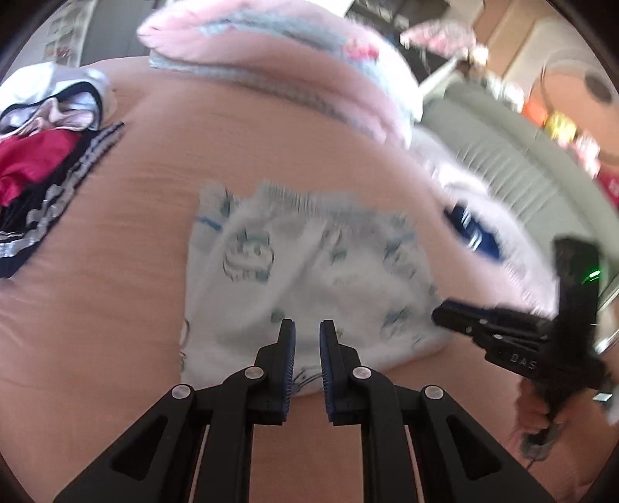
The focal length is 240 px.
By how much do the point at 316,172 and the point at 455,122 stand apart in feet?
4.188

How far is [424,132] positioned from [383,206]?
44.29 inches

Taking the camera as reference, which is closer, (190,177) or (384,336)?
(384,336)

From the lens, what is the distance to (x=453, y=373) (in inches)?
7.45

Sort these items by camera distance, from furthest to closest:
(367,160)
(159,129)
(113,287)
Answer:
(367,160) > (159,129) > (113,287)

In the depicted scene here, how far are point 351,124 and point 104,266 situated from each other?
74.7 centimetres

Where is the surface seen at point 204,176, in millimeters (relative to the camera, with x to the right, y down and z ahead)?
(-105, -91, 221)

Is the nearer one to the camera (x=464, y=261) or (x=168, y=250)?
(x=168, y=250)

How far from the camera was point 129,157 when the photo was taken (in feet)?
0.638

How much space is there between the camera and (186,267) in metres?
0.154

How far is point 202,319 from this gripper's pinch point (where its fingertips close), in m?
0.062

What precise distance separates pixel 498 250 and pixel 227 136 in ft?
2.213

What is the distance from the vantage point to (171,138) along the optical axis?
0.803 feet

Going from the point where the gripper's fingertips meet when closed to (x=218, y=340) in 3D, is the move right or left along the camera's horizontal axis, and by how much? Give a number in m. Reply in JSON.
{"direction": "left", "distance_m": 0.051}

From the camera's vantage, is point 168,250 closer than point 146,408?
No

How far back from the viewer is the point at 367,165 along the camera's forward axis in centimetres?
43.1

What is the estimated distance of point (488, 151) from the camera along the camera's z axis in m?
0.832

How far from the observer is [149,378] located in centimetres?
10.0

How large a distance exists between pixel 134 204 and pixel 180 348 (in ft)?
0.435

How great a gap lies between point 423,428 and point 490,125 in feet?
4.855

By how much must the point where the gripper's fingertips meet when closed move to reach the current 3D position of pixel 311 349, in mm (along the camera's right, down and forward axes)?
(4, 19, 15)

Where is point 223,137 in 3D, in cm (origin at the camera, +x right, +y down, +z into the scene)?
(-11.6, -17.8, 28.8)

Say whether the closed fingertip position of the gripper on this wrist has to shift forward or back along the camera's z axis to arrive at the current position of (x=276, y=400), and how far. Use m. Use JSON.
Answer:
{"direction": "back", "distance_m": 0.063}

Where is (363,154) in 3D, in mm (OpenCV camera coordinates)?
(124, -237, 470)

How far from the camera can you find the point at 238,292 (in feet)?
0.496

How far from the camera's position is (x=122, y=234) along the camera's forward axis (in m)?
0.143

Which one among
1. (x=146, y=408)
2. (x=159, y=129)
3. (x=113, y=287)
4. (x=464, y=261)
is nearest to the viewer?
(x=146, y=408)
